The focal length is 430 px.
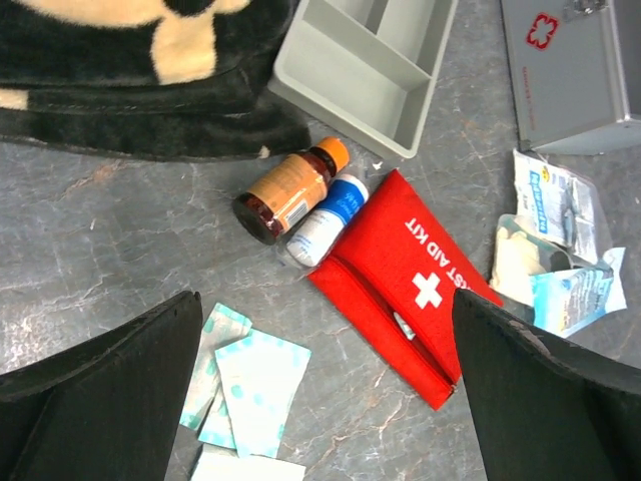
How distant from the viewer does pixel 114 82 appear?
0.858 ft

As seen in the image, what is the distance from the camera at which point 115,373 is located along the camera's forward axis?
0.089 meters

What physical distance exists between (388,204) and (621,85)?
0.822 feet

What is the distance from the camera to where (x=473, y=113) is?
473mm

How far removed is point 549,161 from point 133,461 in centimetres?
55.0

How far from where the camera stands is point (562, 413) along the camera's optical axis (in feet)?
0.250

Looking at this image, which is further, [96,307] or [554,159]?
[554,159]

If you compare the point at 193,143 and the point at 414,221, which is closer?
the point at 193,143

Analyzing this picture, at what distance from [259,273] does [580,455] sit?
0.293m

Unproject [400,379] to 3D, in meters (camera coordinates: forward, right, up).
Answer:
(0.399, 0.074, -0.129)

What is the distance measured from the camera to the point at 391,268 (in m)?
0.376

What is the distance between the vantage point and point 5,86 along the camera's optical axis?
244 millimetres

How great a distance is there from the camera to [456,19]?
474 mm

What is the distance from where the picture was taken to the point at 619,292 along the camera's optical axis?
0.533 m

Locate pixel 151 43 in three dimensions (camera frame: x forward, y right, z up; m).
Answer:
(0.252, -0.098, 0.114)

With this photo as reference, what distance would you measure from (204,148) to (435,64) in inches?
9.06

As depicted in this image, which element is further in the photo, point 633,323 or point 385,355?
point 633,323
